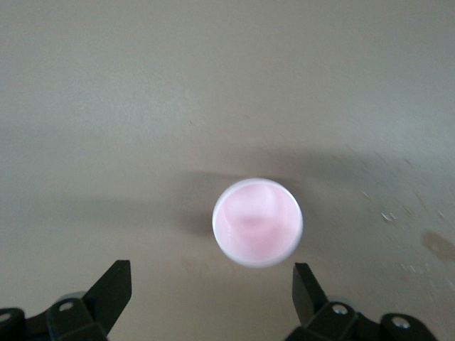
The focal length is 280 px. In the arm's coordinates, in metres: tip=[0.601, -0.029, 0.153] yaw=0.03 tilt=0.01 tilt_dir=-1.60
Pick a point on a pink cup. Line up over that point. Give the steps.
Pink cup: pixel (258, 219)
Going straight down, the gripper lands at: (221, 214)
Error right in the picture ≈ 0.043 m
Error up in the picture ≈ -0.007 m
Picture right, in the arm's axes = (cos(yaw), sin(yaw)) = (cos(0.03), sin(0.03)) = (1.000, 0.030)
Picture up, in the arm's axes = (-sin(yaw), cos(yaw)) = (-0.030, 1.000)
Move = error right * picture right + error up * picture up = 0.043 * (1.000, 0.030) + (-0.007) * (-0.030, 1.000) = (0.043, -0.006) m
New position = tip + move = (0.601, -0.029) + (0.043, -0.006) = (0.644, -0.035) m
Distance to move = sqrt(0.043^2 + (-0.006)^2) = 0.043 m
Already lined up (within 0.02 m)? 0.043 >= 0.02, so no
